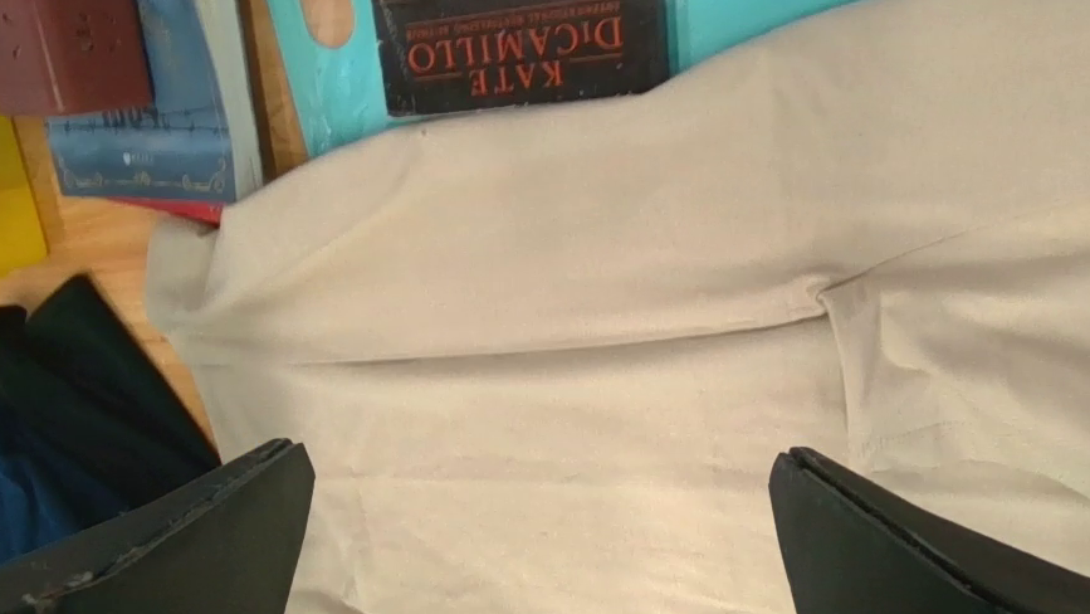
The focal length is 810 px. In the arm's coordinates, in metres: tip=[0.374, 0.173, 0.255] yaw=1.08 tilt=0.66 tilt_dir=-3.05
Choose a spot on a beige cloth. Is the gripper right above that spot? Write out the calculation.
Beige cloth: at (943, 249)
Where the gripper would land: (757, 233)
Error right in the image ~ 0.074 m
Error up in the image ~ -0.001 m
Image right, in the arm's axes = (cos(yaw), sin(yaw)) = (cos(1.08), sin(1.08)) = (0.471, 0.882)
Image up, in the arm's axes = (-sin(yaw), cos(yaw)) = (-0.882, 0.471)
Move = error right * image right + error up * image up = 0.074 * (0.471, 0.882) + (-0.001) * (-0.882, 0.471) = (0.036, 0.065) m
Target = tip + move = (0.374, 0.173) + (0.036, 0.065) = (0.410, 0.238) m
Length of the move = sqrt(0.036**2 + 0.065**2) = 0.074 m
Lined up (within 0.02 m)? 0.074 >= 0.02, so no
